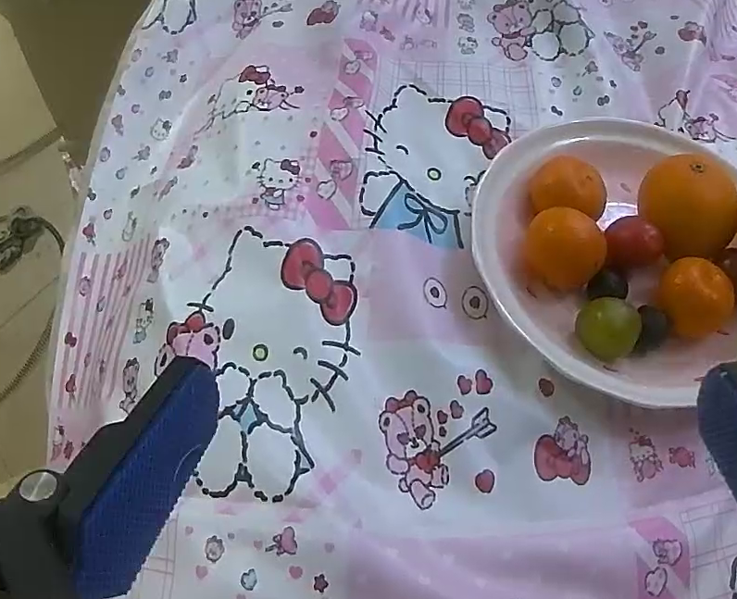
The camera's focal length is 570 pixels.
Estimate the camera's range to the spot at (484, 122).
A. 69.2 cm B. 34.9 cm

B

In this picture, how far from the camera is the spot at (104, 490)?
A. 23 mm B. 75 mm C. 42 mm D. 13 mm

B

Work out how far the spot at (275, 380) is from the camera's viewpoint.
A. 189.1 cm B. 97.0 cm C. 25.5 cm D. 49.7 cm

C

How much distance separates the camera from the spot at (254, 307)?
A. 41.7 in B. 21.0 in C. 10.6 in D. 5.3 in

C

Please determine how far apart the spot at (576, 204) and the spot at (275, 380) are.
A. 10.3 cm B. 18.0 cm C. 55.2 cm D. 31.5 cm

B

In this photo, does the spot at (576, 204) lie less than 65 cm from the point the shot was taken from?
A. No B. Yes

B

